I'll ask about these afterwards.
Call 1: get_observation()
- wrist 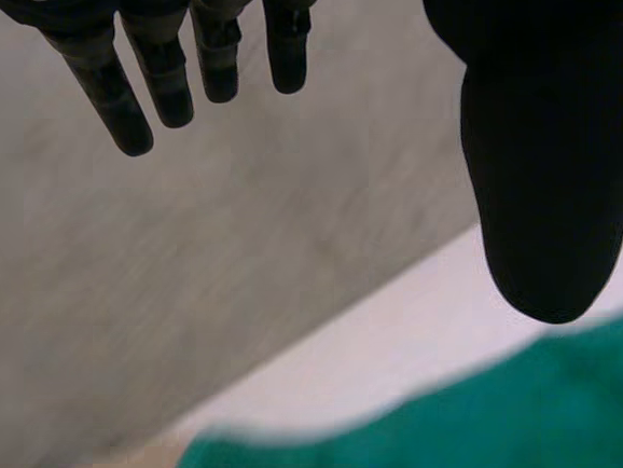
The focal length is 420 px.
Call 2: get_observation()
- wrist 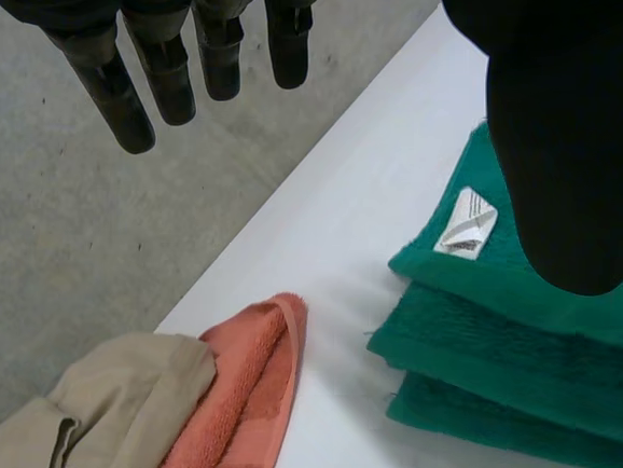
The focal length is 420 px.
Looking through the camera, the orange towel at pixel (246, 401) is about 29.4 cm away.
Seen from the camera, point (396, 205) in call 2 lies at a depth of 35.3 cm.
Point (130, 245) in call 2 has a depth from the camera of 61.4 cm.
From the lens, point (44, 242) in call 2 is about 57.0 cm away.
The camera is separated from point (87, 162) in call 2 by 57.9 cm.
